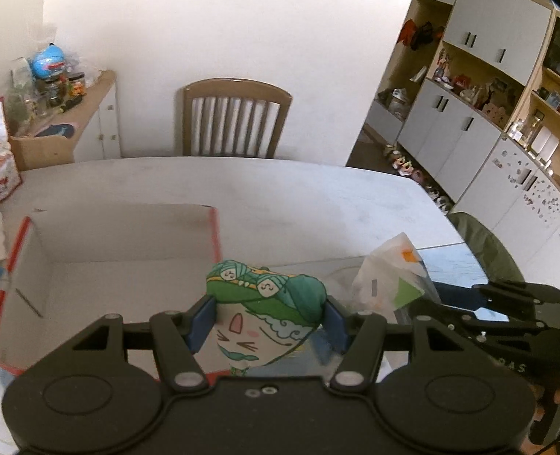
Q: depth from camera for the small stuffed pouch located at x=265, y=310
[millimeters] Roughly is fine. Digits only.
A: 136
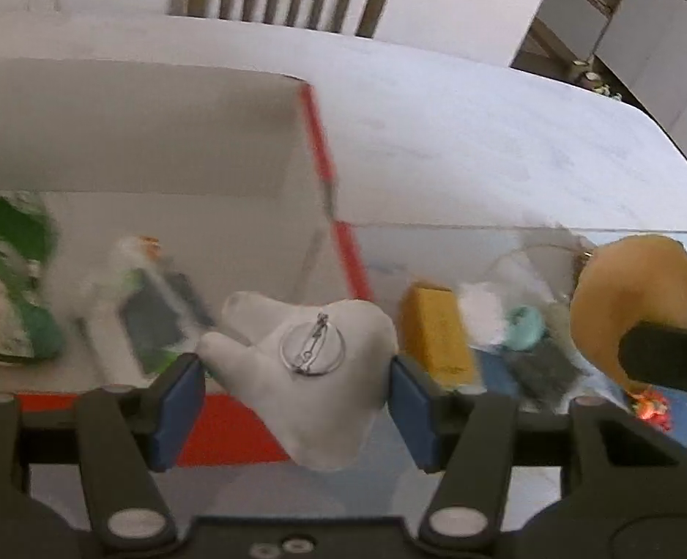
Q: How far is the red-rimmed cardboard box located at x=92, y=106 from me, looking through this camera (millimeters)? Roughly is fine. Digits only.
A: 304
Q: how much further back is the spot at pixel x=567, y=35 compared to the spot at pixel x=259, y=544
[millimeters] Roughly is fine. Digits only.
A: 2576
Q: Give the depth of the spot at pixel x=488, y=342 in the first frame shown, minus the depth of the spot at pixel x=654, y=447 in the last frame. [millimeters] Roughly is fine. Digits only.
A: 37
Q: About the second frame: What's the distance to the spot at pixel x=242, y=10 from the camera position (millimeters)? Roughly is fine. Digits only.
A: 1058
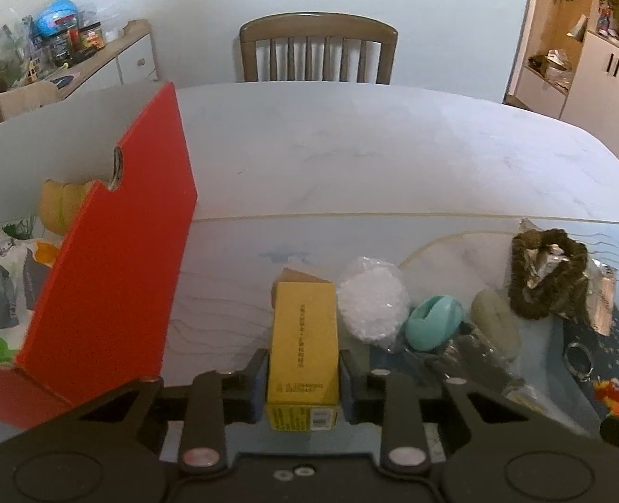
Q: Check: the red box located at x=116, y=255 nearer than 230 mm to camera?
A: yep
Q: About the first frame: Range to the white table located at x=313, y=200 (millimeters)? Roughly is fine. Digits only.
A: 573
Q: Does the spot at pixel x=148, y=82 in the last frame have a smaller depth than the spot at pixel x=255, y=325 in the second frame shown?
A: nope
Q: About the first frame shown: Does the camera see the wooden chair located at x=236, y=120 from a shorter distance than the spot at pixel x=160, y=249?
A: nope
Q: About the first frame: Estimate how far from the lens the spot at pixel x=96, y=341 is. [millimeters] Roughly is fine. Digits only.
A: 70
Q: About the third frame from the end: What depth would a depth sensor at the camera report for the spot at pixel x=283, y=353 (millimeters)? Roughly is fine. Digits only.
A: 136
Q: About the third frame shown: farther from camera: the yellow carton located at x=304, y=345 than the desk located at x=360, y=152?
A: nope
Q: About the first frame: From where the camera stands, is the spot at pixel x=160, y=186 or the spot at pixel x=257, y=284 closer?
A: spot at pixel x=257, y=284
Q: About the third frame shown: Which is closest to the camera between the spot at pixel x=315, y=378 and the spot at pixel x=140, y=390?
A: spot at pixel x=140, y=390
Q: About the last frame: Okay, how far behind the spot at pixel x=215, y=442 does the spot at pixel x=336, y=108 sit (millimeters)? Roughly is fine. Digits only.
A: 344
